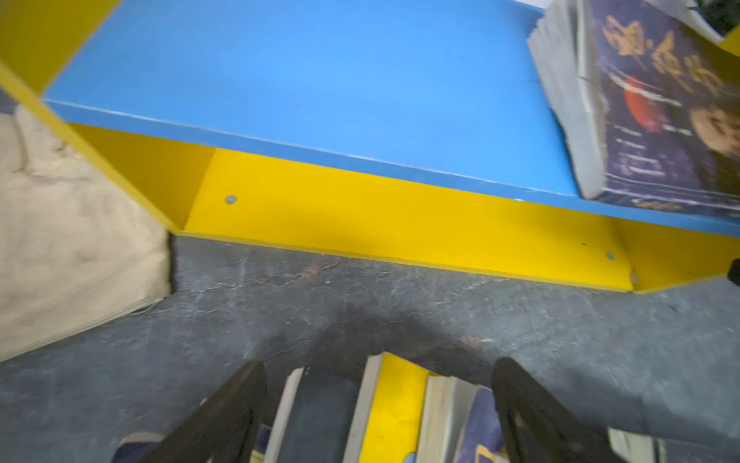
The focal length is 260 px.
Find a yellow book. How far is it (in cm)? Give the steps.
Position in the image: (386, 420)
Opposite edges: (355, 405), (420, 420)
Size in pixels = √((420 - 355)² + (420 - 405)²) = 67 px
Actual size ≈ 4.5 cm
Distance from the camera = focal length · actual size / size in pixels = 260 · 4.5 / 67 = 17.5 cm
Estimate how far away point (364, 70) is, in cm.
16.4
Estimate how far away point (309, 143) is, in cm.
13.4
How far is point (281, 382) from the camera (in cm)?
21.1
